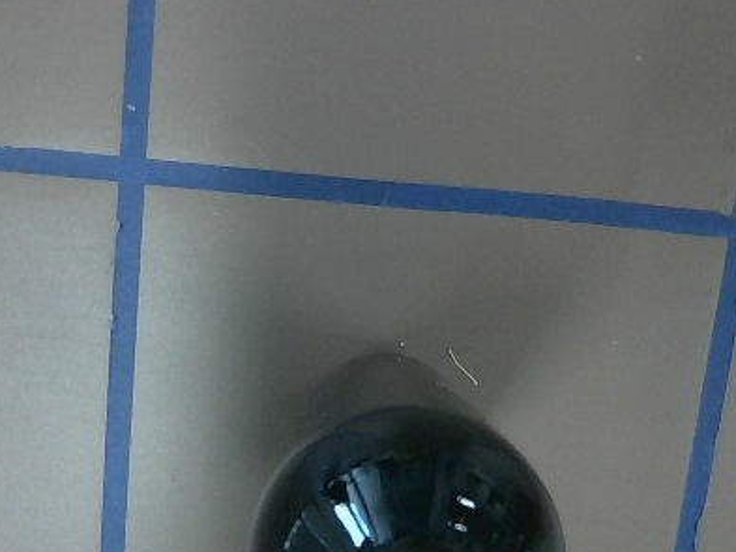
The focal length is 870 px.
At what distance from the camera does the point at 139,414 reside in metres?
0.348

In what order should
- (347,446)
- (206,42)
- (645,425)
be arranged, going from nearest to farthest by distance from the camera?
(347,446) < (206,42) < (645,425)

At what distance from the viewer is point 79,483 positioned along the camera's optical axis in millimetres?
350

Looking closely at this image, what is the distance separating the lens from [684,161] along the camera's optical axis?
34.6cm

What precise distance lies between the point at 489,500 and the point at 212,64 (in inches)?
8.43

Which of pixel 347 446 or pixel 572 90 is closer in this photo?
pixel 347 446

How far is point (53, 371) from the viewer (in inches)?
13.58

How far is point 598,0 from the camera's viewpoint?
33.8cm

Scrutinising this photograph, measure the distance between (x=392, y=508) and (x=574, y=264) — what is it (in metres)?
0.193

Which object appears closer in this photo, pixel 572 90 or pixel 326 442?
pixel 326 442

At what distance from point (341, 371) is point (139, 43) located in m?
0.148

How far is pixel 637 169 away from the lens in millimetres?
345

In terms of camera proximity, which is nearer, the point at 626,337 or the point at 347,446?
the point at 347,446

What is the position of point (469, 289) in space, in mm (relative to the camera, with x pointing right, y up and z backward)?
(40, -5, -348)

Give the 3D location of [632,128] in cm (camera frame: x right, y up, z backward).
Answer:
(10.3, 5.7, -34.4)

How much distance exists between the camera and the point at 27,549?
13.89 inches

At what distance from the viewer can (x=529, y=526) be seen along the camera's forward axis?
0.623 feet

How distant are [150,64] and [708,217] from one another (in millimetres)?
226

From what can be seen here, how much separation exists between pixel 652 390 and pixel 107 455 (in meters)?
0.225

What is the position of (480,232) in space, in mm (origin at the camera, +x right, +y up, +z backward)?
(44, 17, -346)

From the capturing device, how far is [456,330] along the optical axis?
350 mm

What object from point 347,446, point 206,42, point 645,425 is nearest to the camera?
point 347,446

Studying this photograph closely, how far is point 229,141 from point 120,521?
0.162m
